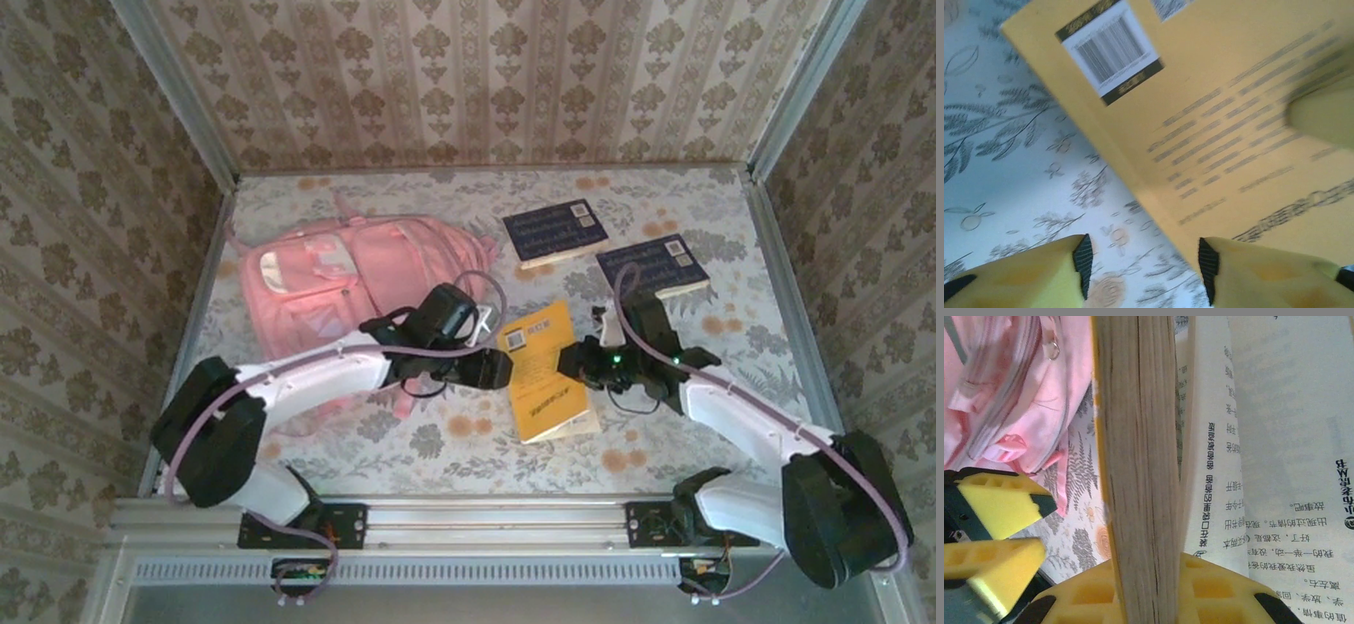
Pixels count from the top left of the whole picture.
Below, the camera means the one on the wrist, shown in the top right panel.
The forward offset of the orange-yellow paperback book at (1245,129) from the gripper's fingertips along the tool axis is 5.1 cm.
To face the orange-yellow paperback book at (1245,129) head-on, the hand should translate 4.6 cm right and 2.8 cm up.
